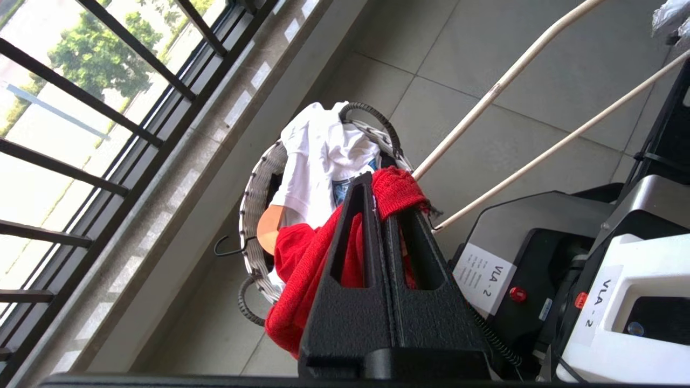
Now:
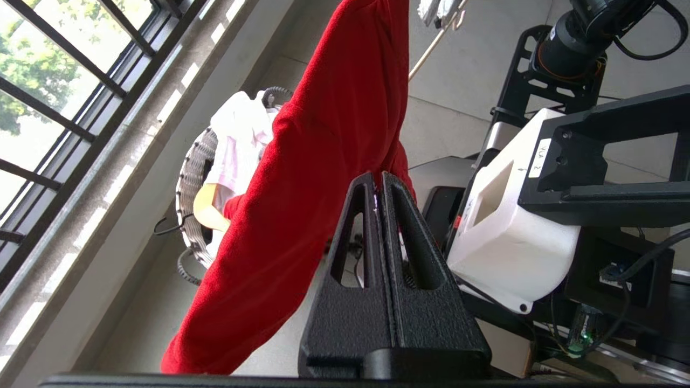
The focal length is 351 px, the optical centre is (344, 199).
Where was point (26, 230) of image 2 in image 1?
[94, 236]
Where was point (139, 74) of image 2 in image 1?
[209, 75]
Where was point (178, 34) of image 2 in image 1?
[251, 32]
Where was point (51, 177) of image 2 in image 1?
[119, 182]
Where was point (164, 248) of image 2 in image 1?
[222, 252]
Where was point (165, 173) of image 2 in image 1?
[228, 178]
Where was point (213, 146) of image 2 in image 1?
[281, 160]
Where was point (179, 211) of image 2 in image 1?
[242, 232]
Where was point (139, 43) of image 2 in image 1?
[211, 42]
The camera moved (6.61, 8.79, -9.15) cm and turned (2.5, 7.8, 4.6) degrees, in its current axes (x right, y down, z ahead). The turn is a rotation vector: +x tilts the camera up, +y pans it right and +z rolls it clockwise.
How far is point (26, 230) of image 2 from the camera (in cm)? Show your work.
In image 1: (94, 236)
Lens distortion: small
Corrected for the turn = (94, 236) rotated by (-2.5, -7.8, -4.6) degrees = (17, 281)
Shift in y = 281 − 230 = 51 px
Pixels from centre = 281 − 199 = 82 px
Depth = (focal length × move down − pixels from centre × move ahead) / shift = (351 × 8.79 − 82 × (-9.15)) / 51 = (3085.29 − (-750.3)) / 51 = 3835.59 / 51 = 75.2 cm
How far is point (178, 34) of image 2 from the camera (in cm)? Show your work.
In image 1: (251, 32)
Lens distortion: small
Corrected for the turn = (251, 32) rotated by (-2.5, -7.8, -4.6) degrees = (187, 53)
Shift in y = 53 − 34 = 19 px
Pixels from centre = 53 − 199 = -146 px
Depth = (focal length × move down − pixels from centre × move ahead) / shift = (351 × 8.79 − (-146) × (-9.15)) / 19 = (3085.29 − 1335.9) / 19 = 1749.39 / 19 = 92.1 cm
